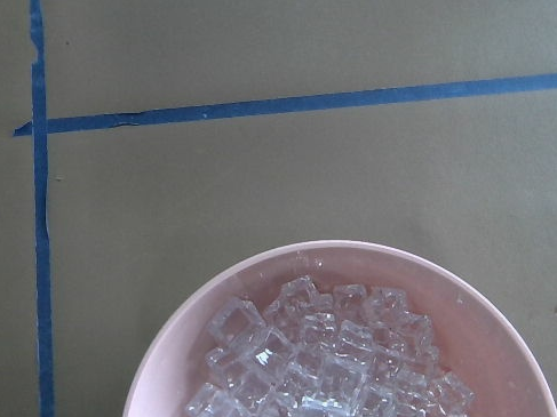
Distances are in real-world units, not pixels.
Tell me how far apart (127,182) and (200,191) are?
0.051 metres

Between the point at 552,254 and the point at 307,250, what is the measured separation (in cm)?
18.9

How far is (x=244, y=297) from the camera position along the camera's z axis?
0.992 feet

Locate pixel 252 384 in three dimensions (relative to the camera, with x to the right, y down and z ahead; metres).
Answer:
(-0.015, 0.101, 0.304)

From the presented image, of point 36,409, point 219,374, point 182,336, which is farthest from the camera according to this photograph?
point 36,409

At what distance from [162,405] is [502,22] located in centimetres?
32.5

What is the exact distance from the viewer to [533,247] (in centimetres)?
35.2

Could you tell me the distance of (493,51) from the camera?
361mm

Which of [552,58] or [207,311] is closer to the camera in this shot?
[207,311]

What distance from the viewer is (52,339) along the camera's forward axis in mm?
348

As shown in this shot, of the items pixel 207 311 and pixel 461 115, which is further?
pixel 461 115

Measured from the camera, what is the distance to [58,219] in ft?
1.160

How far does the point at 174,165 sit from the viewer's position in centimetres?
35.7

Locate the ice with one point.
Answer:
[325, 383]

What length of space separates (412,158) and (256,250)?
121 millimetres

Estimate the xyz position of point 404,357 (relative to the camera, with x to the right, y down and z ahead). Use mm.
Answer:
(72, 85, 309)

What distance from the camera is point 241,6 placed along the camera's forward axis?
364mm

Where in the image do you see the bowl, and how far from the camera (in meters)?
[509, 350], 0.256 meters

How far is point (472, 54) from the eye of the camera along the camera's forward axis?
14.21 inches
